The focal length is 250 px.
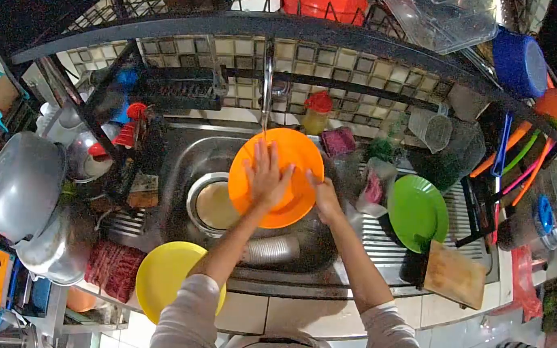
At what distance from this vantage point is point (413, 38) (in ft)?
0.63

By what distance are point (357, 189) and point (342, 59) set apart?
340 millimetres

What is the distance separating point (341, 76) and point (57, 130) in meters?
0.81

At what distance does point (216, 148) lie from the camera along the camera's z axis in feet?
2.54

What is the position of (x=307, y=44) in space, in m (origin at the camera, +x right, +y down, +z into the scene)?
(0.078, -0.307, 0.535)

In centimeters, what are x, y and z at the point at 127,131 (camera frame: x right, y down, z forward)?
(-29.7, -8.7, 42.5)

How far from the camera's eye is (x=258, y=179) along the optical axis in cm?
55.0

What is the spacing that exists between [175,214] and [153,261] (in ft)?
0.64

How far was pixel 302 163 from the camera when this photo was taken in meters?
0.53

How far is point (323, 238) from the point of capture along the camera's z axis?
0.65m

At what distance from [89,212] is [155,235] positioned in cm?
19.1

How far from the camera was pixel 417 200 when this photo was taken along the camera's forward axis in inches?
24.37

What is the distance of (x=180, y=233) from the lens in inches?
23.04

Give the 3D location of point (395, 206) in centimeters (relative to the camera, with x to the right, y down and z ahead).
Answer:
(31.0, 8.3, 60.1)

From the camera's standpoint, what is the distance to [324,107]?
2.301ft

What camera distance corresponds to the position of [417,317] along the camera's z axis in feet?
1.58
